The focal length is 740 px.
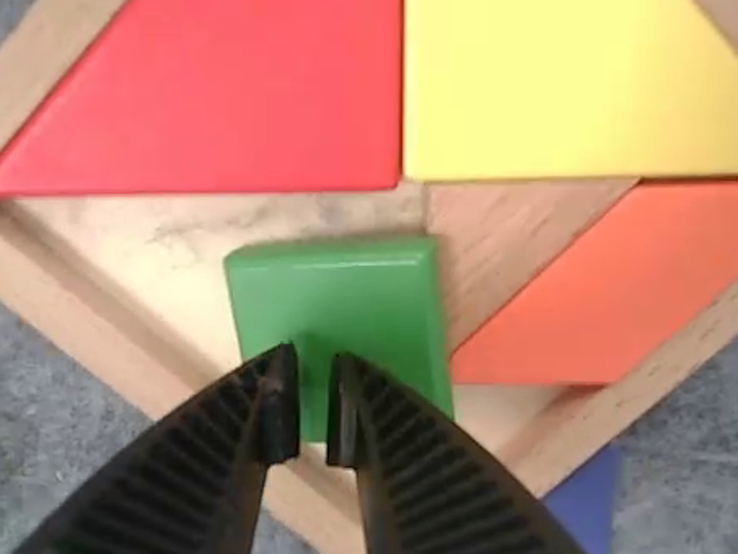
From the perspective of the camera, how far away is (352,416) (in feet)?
0.361

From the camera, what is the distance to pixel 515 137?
12.0cm

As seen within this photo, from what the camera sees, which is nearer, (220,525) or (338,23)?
(220,525)

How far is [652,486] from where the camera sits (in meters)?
0.156

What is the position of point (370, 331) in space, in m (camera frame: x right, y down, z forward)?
(0.000, 0.009, 0.126)

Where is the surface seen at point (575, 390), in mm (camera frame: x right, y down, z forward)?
(39, 21, 142)

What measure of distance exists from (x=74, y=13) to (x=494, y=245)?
7.6 centimetres

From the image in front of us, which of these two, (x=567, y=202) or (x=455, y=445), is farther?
(x=567, y=202)

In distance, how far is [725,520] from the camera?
160mm

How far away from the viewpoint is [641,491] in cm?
15.6

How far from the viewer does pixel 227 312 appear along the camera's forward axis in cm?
13.4

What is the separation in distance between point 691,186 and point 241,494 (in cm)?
8.6

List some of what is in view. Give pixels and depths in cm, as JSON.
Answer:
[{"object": "red triangle", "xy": [248, 41], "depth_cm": 11.2}, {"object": "yellow triangle", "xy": [574, 41], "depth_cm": 11.5}, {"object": "green square", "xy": [338, 302], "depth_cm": 12.5}, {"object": "orange triangle", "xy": [639, 261], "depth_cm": 12.8}]

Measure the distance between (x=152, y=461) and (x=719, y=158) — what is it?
0.324 ft

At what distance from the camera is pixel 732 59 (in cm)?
11.8

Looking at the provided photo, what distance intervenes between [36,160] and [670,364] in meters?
0.114

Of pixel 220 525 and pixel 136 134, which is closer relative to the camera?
pixel 220 525

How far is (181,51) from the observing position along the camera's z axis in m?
0.112
